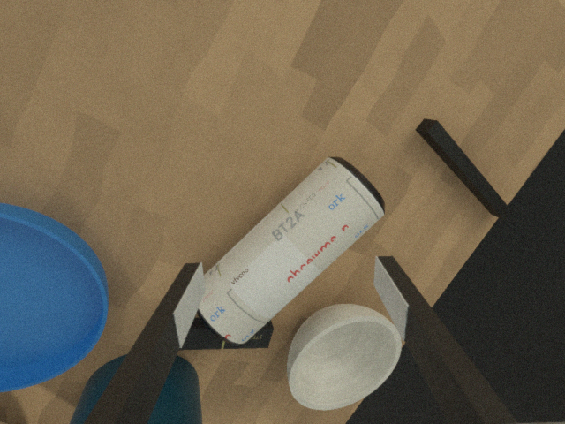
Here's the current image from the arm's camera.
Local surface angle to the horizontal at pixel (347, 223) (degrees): 4
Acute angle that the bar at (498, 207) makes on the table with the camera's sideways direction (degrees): 39
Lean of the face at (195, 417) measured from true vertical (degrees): 3
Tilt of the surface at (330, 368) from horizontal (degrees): 52
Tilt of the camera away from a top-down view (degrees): 28
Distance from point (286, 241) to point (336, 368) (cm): 16.9
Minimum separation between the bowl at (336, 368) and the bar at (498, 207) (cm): 13.0
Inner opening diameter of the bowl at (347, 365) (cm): 8.9
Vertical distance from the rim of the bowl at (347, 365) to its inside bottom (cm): 3.6
